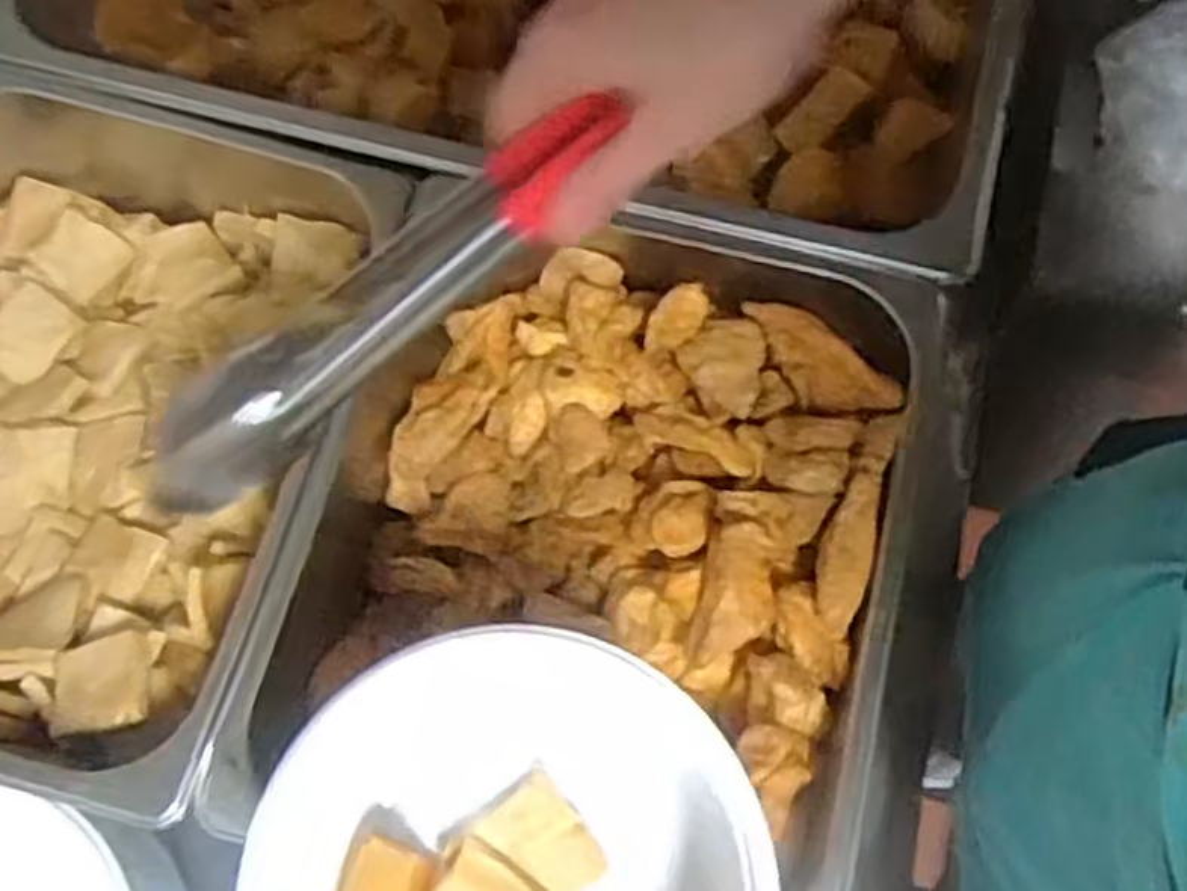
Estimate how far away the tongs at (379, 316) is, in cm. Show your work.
Edge pixels: (149, 485), (627, 122)
Physical size ≈ 22.7 cm
Size in pixels = √((627 − 149)² + (485 − 122)²) = 600 px
Focal length ≈ 1120 px
Depth = focal length × physical size ÷ size in pixels = 1120 × 22.7 ÷ 600 = 42.4 cm
